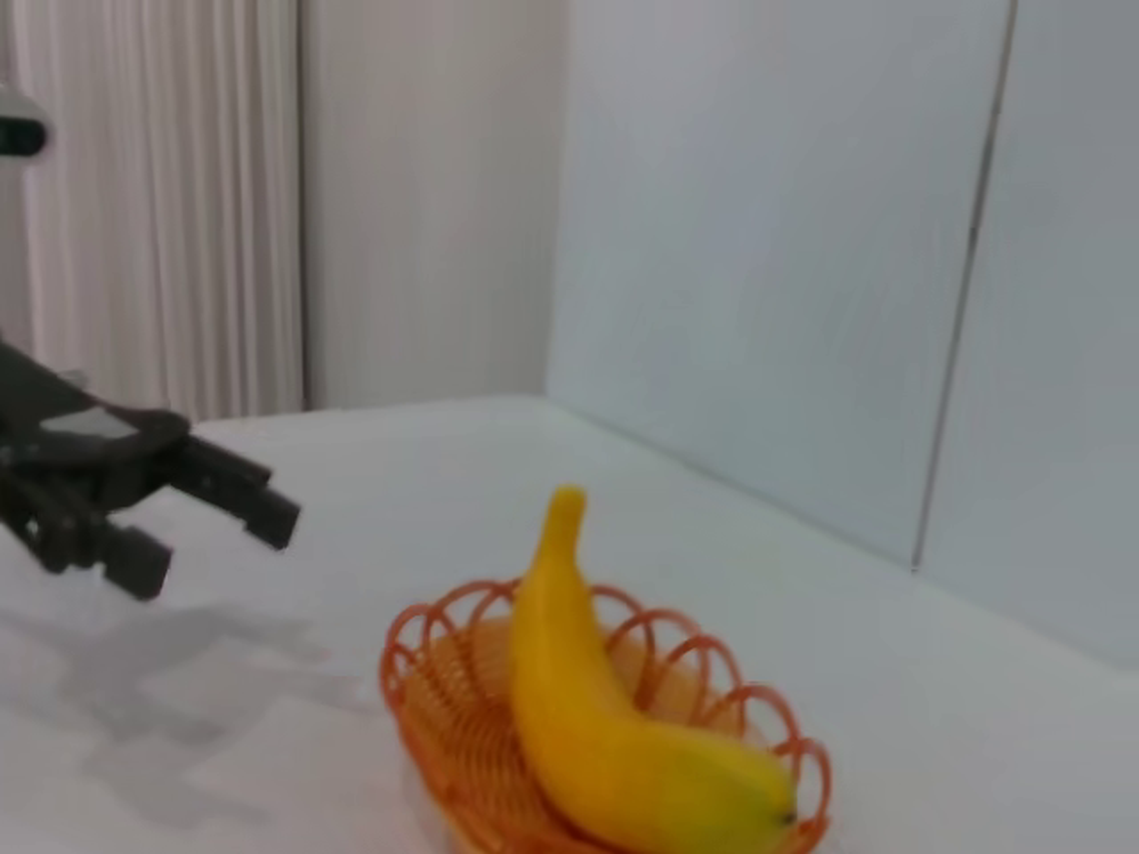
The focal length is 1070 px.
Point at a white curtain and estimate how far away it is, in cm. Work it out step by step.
Position in the image: (161, 196)
Endpoints: (25, 211), (297, 206)
Span in pixels = sqrt((297 - 25)^2 + (211 - 206)^2) = 272 px
Actual span ≈ 40.3 cm
Distance = focal length * actual span / span in pixels = 1070 * 40.3 / 272 = 158.5 cm
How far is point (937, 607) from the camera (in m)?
0.584
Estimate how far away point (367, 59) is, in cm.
155.2
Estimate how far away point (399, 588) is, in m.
0.552
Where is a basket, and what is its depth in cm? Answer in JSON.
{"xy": [435, 685], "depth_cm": 41.1}
